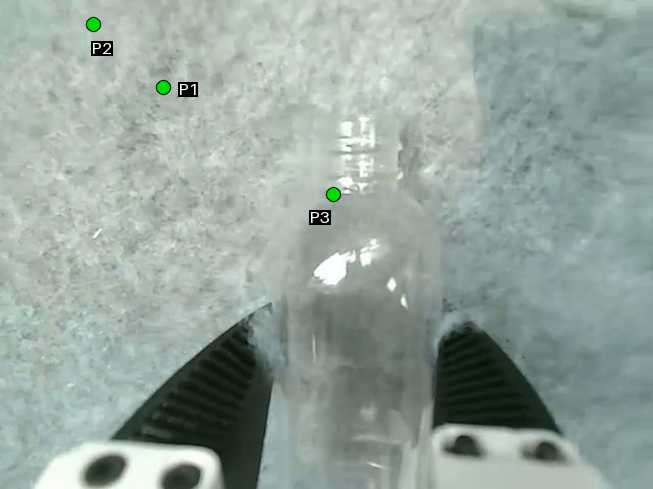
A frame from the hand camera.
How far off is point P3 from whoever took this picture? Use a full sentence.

The picture puts point P3 at a depth of 0.12 meters.

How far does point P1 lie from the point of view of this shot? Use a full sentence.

As far as I can tell, point P1 is 0.11 meters from the camera.

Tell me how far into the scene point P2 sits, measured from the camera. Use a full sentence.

Along the camera's viewing axis, point P2 is 0.11 meters out.

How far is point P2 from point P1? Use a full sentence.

The straight-line distance between point P2 and point P1 is 0.02 meters.

